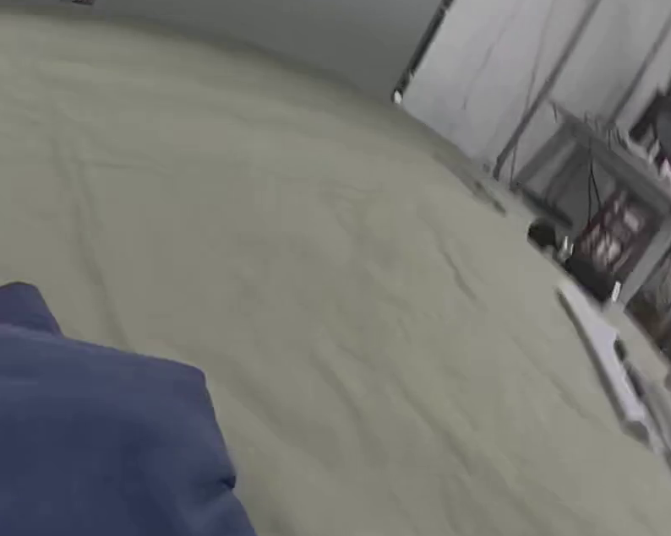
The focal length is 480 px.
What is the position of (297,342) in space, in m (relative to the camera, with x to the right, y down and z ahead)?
(-0.015, 0.030, 0.193)

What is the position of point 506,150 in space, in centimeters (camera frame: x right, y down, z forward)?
(84.1, -59.9, 229.0)

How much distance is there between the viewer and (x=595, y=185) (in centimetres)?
223.2

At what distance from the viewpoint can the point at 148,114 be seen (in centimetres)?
29.2

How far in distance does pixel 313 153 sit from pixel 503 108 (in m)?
2.204

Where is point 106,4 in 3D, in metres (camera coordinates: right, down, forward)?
(-0.563, -0.770, 1.128)

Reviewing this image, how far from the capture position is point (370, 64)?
68.31 inches

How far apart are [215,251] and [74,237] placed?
62 millimetres

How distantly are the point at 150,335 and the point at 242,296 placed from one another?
50 millimetres

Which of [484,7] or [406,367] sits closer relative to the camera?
[406,367]

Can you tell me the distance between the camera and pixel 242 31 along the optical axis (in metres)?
1.405

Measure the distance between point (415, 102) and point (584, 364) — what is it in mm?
2519

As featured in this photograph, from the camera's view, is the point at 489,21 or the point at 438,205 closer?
the point at 438,205

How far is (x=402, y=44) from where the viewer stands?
174.7 cm

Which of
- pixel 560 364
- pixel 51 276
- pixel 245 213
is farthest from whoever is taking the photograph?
pixel 560 364

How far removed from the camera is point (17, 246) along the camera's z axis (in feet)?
0.477

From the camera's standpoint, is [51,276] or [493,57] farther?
[493,57]

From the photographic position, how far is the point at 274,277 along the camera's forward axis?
0.216 m

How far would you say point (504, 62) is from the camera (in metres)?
2.277

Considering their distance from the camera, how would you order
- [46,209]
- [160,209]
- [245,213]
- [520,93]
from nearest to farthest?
1. [46,209]
2. [160,209]
3. [245,213]
4. [520,93]

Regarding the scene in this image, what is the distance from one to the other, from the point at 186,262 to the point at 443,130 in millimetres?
2562

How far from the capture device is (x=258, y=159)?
31.3 cm

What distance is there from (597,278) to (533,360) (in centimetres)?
45.5
